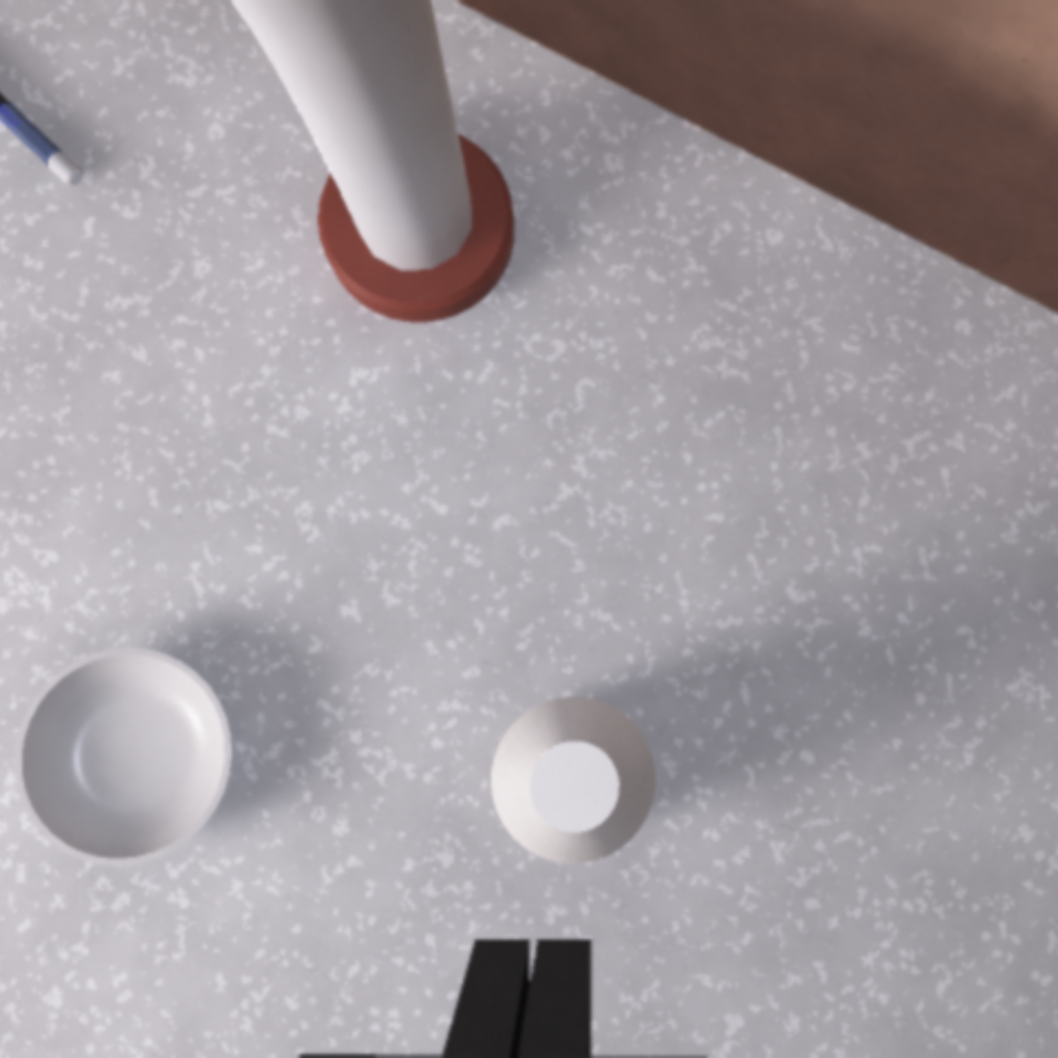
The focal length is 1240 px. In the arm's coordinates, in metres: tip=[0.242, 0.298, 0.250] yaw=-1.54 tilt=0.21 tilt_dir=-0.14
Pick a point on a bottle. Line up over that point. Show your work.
Bottle: at (574, 779)
Going straight down, the gripper lands at: (555, 814)
Offset right in the image: about 0.006 m
Offset up in the image: about 0.012 m
Image right, in the arm's axes = (cos(yaw), sin(yaw)) = (cos(-1.54), sin(-1.54)) = (0.031, -1.000)
Image up, in the arm's axes = (-sin(yaw), cos(yaw)) = (1.000, 0.031)
Move = offset right * image right + offset up * image up = 0.006 * (0.031, -1.000) + 0.012 * (1.000, 0.031) = (0.012, -0.006) m
New position = tip + move = (0.242, 0.298) + (0.012, -0.006) = (0.254, 0.292) m
Distance to move = sqrt(0.012^2 + (-0.006)^2) = 0.013 m
Lined up before moving (within 0.02 m)? 0.013 < 0.02, so yes
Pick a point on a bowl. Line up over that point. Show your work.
Bowl: at (122, 757)
Going straight down, the gripper lands at: (555, 814)
Offset right in the image: about -0.192 m
Offset up in the image: about 0.013 m
Image right, in the arm's axes = (cos(yaw), sin(yaw)) = (cos(-1.54), sin(-1.54)) = (0.031, -1.000)
Image up, in the arm's axes = (-sin(yaw), cos(yaw)) = (1.000, 0.031)
Move = offset right * image right + offset up * image up = -0.192 * (0.031, -1.000) + 0.013 * (1.000, 0.031) = (0.007, 0.192) m
New position = tip + move = (0.242, 0.298) + (0.007, 0.192) = (0.249, 0.490) m
Distance to move = sqrt(0.007^2 + 0.192^2) = 0.192 m
Lined up before moving (within 0.02 m)? 0.192 >= 0.02, so no
